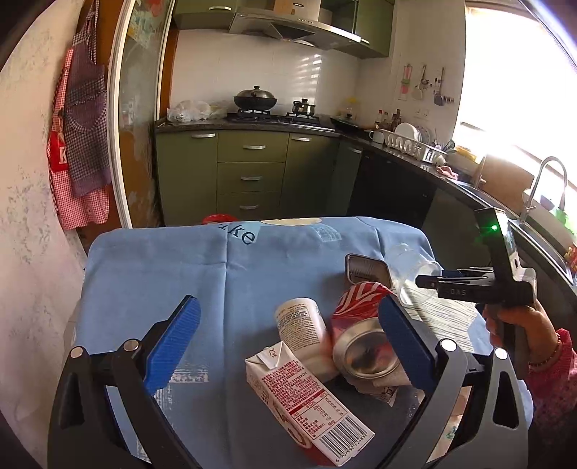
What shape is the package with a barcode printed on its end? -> It is a long rectangular box shape.
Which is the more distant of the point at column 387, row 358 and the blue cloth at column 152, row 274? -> The blue cloth at column 152, row 274.
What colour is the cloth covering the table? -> The cloth covering the table is blue.
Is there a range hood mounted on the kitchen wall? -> Yes, a range hood is mounted on the wall above the stove.
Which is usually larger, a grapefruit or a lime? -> A grapefruit is usually larger than a lime.
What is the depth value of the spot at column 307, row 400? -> Around 13 cm.
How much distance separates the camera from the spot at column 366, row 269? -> Around 31 cm.
